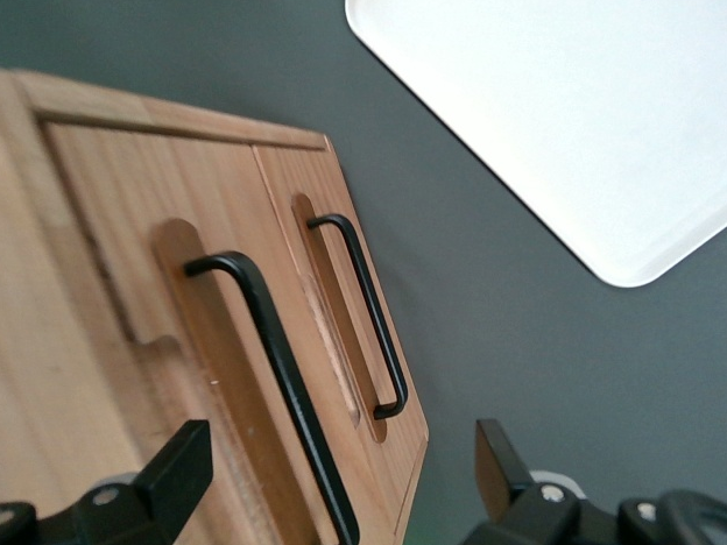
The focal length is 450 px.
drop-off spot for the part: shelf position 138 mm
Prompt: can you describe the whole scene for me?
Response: a light wooden cabinet-like box with two curved black handles fills the left side, seen at a tilt against a plain grey-green background. a flat white object with rounded corners pokes in from the top right. parts of a black gripper show along the bottom edge.

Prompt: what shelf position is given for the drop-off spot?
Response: 138 mm

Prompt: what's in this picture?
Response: a wooden cabinet with black handles sits on a dark grey surface near a white panel or tray, with black gripper parts at the bottom of the frame.

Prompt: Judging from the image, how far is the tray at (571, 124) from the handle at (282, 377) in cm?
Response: 33.5

